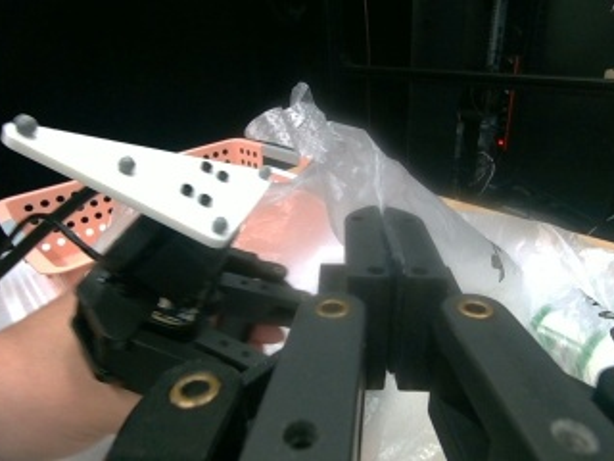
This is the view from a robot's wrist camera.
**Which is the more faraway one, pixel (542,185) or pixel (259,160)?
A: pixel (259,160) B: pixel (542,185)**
B

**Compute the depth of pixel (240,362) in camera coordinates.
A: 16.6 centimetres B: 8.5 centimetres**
A

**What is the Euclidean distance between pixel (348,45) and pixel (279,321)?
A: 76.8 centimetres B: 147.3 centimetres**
B

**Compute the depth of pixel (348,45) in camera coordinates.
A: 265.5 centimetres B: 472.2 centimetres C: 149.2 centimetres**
C

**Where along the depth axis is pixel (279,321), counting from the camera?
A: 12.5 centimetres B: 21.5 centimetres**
B

